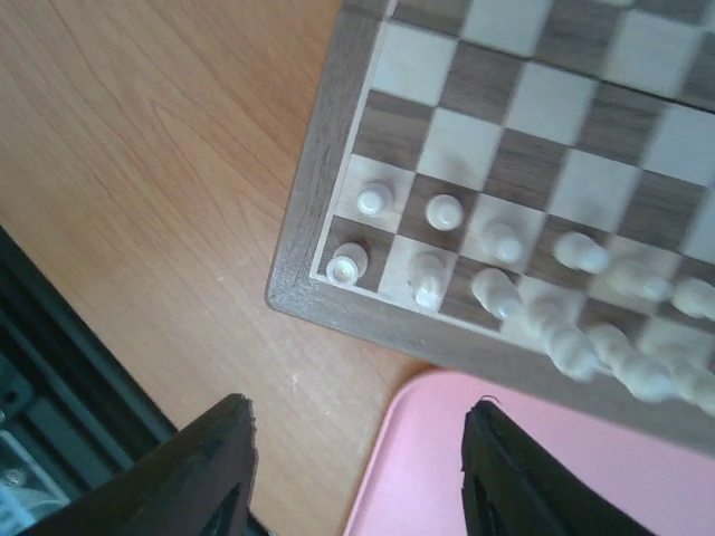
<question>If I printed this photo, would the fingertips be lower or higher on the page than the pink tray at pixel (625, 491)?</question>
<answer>higher</answer>
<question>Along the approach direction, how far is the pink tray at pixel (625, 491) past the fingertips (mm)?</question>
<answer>92 mm</answer>
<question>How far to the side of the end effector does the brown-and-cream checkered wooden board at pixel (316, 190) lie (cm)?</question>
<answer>2.3 cm left</answer>
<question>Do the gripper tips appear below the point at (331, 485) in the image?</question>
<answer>no</answer>
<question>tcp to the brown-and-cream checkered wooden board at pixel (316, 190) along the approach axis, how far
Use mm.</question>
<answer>130 mm</answer>
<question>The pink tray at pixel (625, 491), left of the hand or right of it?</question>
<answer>right</answer>
